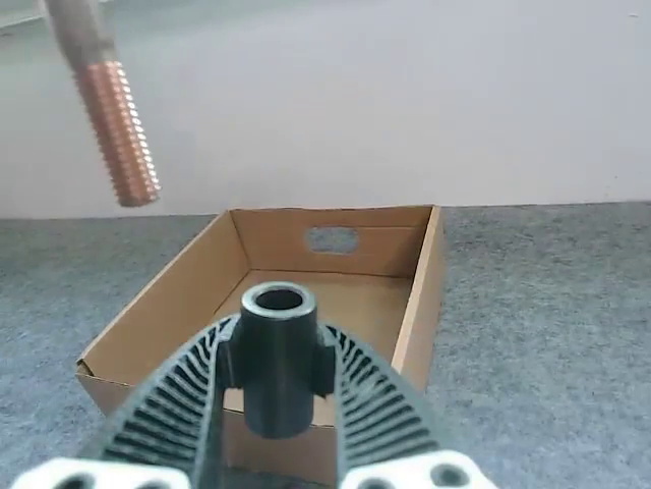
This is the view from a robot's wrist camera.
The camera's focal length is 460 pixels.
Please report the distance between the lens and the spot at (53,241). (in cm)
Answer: Roughly 60.4 cm.
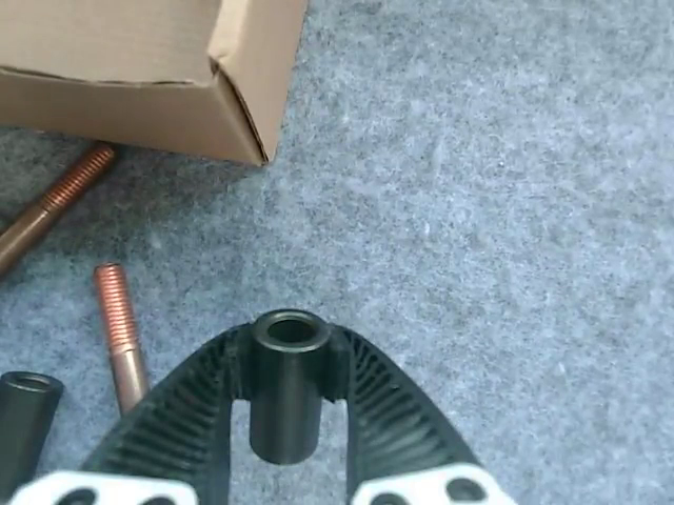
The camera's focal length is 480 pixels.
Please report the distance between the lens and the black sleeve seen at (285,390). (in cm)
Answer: Roughly 10.9 cm.
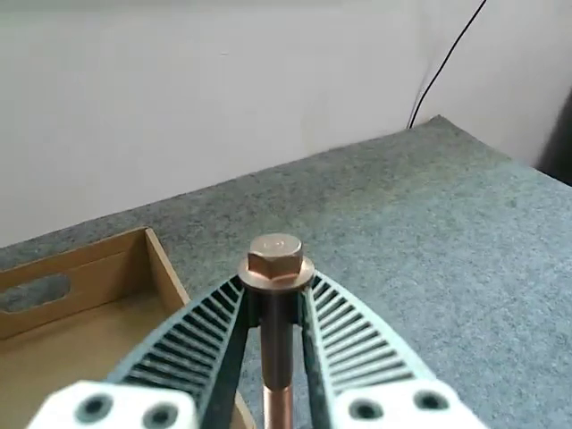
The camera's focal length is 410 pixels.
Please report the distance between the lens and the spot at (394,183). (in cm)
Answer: Roughly 52.5 cm.
